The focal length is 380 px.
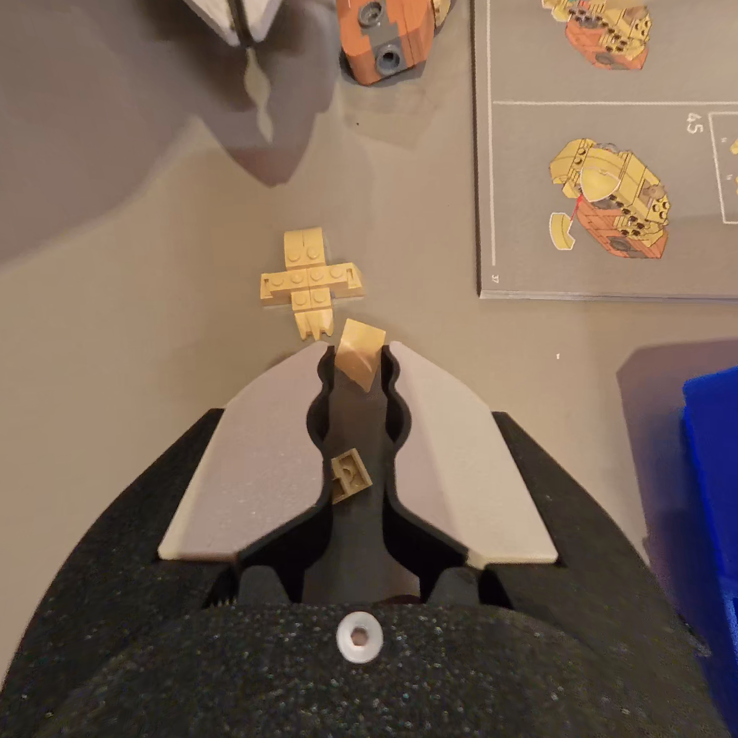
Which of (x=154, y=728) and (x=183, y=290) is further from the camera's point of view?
(x=183, y=290)

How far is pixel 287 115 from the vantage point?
18.6 cm

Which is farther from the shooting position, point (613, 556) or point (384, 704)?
point (613, 556)

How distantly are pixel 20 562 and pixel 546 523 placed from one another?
0.196 metres

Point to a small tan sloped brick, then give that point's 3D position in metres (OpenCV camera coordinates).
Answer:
[359, 356], at (-0.004, -0.005, 0.141)

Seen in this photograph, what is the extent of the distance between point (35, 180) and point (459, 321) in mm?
213

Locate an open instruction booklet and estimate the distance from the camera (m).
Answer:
(618, 234), 0.170 m

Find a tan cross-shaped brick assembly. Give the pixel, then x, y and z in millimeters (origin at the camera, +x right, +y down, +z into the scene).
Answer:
[306,283], at (-26, -35, 155)

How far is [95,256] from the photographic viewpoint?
0.569 feet

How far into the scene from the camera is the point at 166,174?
0.593 feet

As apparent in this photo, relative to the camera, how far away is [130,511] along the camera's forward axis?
68mm

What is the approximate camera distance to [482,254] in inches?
6.62

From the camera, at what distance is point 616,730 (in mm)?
43

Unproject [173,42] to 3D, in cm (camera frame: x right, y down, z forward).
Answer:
(-10.1, -16.7, 19.5)

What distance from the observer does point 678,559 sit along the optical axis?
148 millimetres

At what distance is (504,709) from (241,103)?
0.236m

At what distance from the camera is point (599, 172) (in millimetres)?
176

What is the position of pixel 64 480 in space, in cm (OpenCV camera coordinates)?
(-12.7, 4.6, 15.4)

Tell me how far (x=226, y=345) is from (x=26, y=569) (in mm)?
119

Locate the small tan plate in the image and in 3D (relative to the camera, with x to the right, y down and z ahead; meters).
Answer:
(348,479), at (-0.009, 0.044, 0.151)

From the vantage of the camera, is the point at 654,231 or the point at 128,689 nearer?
the point at 128,689

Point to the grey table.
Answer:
[102, 363]
